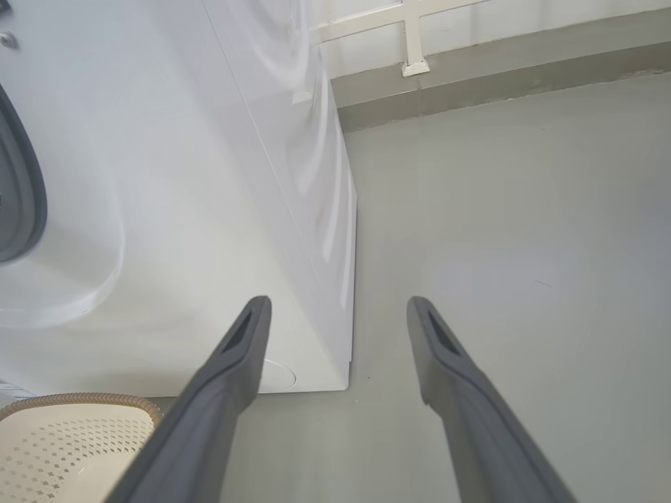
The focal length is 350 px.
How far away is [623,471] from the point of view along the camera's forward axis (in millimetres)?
309

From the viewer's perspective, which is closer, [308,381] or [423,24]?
[308,381]

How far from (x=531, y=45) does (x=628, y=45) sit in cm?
21.0

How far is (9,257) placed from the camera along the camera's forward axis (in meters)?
0.297

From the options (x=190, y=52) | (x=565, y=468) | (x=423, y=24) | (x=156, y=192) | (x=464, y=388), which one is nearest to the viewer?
(x=464, y=388)

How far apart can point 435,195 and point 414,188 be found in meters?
0.047

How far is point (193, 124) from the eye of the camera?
17.9cm

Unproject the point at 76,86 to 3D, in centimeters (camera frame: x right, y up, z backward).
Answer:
(-13.3, 8.5, -16.8)

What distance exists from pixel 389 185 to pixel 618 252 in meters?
0.400

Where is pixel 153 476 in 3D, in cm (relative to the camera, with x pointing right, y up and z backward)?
(-2.8, -3.5, -5.1)

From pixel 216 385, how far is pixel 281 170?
22.0 cm

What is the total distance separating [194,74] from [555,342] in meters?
0.464

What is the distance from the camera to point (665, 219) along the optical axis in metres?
0.497

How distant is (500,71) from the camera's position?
32.20 inches

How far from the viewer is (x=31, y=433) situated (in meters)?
0.395

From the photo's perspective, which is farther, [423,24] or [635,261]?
[423,24]

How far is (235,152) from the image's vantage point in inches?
7.86

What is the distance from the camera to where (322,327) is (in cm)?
33.2

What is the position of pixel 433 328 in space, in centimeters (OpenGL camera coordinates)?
(2.6, -2.0, -9.0)

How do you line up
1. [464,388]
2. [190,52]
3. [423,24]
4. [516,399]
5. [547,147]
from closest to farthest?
[464,388] < [190,52] < [516,399] < [547,147] < [423,24]

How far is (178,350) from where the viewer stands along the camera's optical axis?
0.358 m

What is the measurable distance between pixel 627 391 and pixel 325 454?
0.334 meters

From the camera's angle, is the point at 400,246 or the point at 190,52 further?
the point at 400,246
